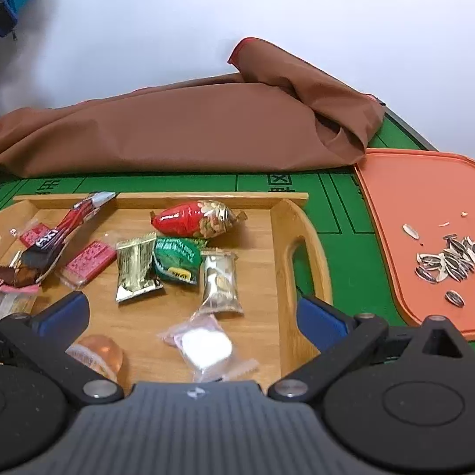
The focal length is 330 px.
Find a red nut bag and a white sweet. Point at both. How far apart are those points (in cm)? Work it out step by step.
Red nut bag: at (194, 217), depth ≈ 29.6 cm
White sweet: at (205, 347), depth ≈ 20.5 cm
Difference in the image plane ≈ 8.6 cm
Depth difference = 29.6 − 20.5 = 9.1 cm
Total distance = √(difference in the image plane² + depth difference²) = √(8.6² + 9.1²) = 12.5 cm
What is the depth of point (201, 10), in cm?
79.5
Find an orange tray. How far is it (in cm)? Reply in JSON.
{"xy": [451, 235], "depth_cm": 29.5}
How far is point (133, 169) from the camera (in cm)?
47.3
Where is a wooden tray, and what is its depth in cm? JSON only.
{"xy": [302, 220], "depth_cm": 29.5}
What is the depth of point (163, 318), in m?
0.25
